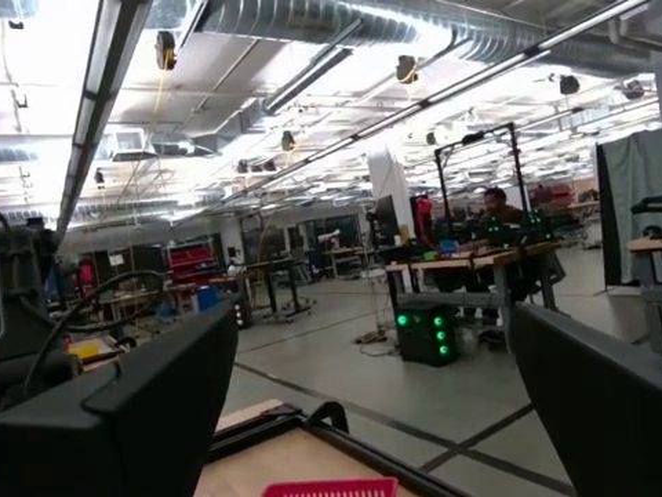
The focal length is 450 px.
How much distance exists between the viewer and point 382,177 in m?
4.979

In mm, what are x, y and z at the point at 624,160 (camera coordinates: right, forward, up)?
(2325, 3476, 694)

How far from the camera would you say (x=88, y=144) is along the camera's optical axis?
3.666 m

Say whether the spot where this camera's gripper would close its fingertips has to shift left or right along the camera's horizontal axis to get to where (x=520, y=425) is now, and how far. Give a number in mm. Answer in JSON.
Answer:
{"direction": "right", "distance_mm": 966}

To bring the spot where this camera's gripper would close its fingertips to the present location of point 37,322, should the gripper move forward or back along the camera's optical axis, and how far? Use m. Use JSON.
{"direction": "forward", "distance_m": 0.359}

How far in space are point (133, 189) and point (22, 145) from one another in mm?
1278

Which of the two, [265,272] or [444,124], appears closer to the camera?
[444,124]

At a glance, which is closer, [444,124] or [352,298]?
[444,124]

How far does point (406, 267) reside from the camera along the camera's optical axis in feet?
11.357

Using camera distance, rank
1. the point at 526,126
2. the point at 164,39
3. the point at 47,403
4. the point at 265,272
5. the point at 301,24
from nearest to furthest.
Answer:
the point at 47,403
the point at 301,24
the point at 164,39
the point at 526,126
the point at 265,272

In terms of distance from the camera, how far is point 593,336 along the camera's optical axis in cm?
8.3

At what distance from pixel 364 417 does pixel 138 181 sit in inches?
163.96

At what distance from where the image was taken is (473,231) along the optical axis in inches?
132.83

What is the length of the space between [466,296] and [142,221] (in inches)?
159.99

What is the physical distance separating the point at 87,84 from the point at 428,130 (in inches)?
143.28

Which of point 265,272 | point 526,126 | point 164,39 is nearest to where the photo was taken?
point 164,39

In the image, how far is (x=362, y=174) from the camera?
5.847m

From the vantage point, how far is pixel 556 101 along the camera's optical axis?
5.077 metres

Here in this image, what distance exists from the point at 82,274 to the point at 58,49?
253.6 cm

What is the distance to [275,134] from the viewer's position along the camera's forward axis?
225.25 inches

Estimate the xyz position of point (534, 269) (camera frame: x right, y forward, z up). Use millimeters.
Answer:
(1452, 3160, -152)

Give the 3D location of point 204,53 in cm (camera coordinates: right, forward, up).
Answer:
(-108.6, 384.5, 168.3)

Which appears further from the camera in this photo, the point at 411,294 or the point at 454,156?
the point at 454,156

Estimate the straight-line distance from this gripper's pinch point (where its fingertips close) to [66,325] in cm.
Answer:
45.7

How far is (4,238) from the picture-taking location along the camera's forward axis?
525 mm

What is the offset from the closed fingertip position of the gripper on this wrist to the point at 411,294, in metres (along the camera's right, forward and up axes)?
(0.654, 3.573, -0.362)

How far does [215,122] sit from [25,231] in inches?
201.16
